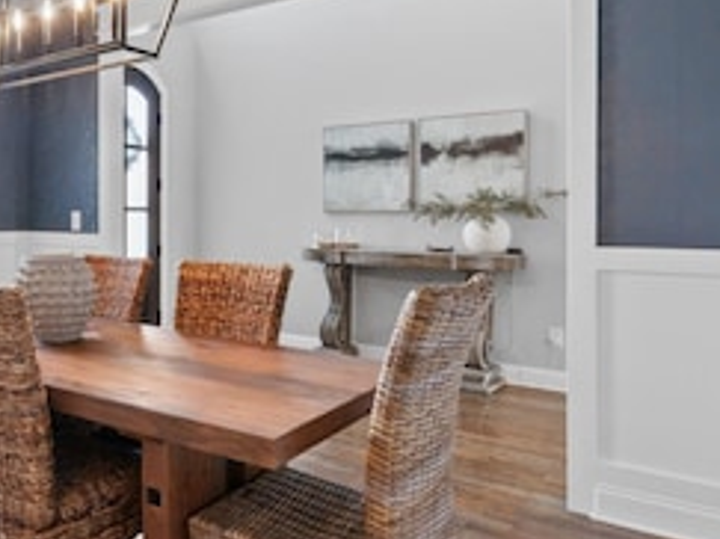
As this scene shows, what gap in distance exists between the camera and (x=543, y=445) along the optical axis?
4185 mm

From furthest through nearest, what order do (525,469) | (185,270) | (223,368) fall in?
(525,469), (185,270), (223,368)

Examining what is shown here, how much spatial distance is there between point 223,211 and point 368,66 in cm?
180

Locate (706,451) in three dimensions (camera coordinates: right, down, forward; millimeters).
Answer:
(1135, 639, 3144)

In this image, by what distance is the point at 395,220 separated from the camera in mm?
6123

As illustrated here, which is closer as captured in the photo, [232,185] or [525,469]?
[525,469]

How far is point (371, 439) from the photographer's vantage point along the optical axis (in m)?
1.53

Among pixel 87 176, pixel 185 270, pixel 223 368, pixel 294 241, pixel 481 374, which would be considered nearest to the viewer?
pixel 223 368

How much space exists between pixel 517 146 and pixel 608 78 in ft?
8.25

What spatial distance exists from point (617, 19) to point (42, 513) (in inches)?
109

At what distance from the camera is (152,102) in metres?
6.56

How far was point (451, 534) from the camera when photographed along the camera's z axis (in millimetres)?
1839

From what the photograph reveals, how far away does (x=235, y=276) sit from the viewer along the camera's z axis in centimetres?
276

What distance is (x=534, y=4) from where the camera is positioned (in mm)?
5641

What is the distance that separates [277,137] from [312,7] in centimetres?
113

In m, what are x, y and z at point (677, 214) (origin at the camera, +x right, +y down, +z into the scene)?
(1.06, -0.21, 3.15)

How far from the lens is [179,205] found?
652 cm

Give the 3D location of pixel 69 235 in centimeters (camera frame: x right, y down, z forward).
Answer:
(-195, -23, 455)

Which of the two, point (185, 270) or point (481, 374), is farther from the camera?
point (481, 374)

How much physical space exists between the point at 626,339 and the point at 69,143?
3.35m

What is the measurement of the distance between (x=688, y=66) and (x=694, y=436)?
1338 millimetres

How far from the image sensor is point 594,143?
10.6ft

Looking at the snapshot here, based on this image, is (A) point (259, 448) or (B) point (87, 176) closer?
(A) point (259, 448)
